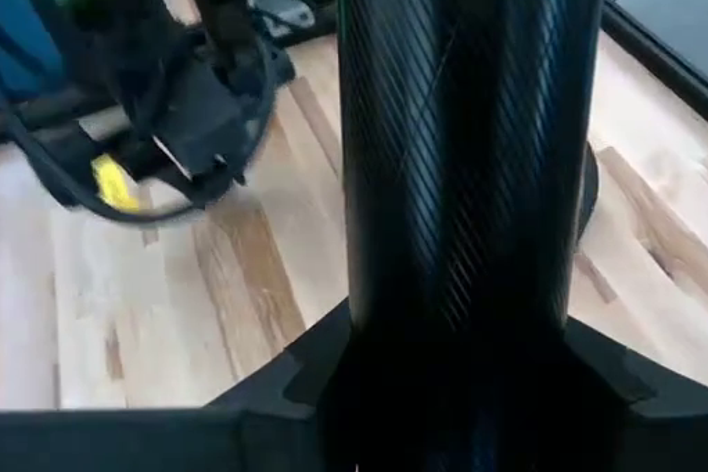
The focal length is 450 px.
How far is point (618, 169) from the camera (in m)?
0.400
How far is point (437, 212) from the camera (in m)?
0.065
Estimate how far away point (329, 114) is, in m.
0.458
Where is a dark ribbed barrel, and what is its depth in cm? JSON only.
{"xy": [467, 58], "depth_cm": 5.9}
